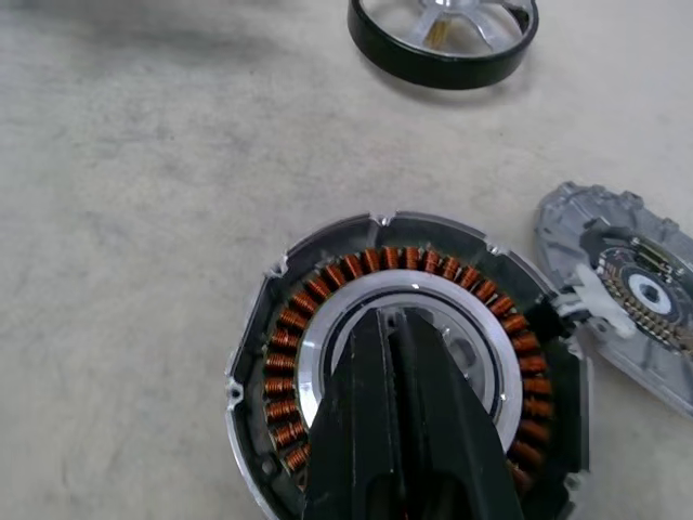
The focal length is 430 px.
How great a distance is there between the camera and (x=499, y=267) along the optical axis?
12.2cm

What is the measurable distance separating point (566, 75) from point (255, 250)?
172mm

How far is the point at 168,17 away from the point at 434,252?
171 mm

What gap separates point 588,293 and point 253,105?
14.0 cm

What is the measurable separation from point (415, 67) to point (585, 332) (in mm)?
117

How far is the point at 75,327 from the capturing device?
0.423 ft

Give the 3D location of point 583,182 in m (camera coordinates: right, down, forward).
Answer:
(0.097, -0.031, 0.170)

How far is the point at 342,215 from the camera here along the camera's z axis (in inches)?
6.05

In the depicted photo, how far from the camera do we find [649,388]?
10.6cm

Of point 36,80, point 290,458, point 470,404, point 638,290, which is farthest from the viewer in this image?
point 36,80

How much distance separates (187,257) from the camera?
0.465 feet

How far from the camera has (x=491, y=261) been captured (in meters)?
0.12

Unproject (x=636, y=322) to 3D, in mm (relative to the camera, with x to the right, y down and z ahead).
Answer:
(86, 18, 122)

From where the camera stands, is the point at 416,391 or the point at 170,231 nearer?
the point at 416,391

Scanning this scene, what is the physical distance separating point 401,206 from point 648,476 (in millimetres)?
112

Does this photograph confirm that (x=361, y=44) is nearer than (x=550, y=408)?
No

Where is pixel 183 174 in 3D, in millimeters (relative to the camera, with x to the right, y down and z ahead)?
(-58, -31, 157)

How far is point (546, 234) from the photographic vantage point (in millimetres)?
129

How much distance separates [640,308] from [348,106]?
0.13m

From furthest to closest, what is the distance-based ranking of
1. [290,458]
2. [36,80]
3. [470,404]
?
[36,80]
[290,458]
[470,404]

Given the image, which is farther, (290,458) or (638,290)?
(638,290)

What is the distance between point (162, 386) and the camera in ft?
0.41

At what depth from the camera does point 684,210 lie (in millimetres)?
167
